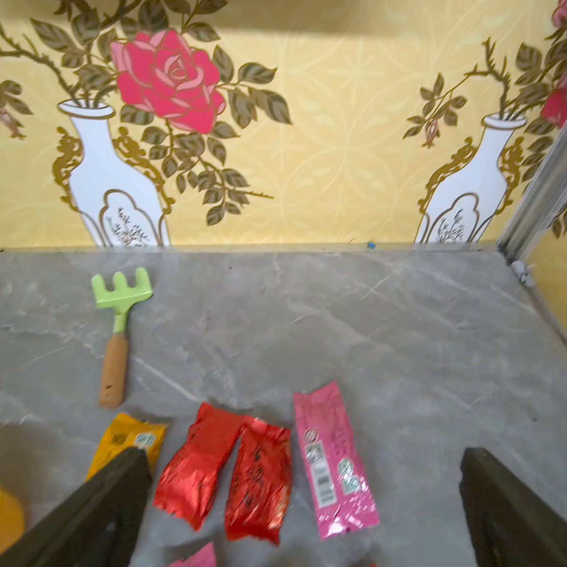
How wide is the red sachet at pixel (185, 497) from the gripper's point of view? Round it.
Something like 5 cm.
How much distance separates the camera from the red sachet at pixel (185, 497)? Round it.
Roughly 31 cm.
